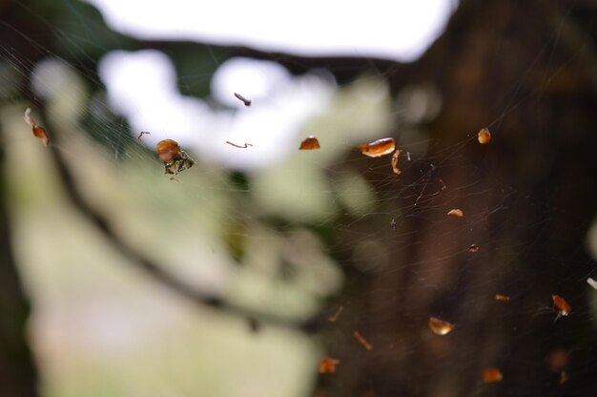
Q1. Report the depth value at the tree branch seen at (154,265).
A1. Approx. 1.290 m.

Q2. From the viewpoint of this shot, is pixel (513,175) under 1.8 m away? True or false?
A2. True.

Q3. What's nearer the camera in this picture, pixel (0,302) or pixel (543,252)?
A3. Pixel (543,252).

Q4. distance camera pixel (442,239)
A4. Approx. 0.966 m.

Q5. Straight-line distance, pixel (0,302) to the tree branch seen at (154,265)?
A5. Approx. 0.275 m.

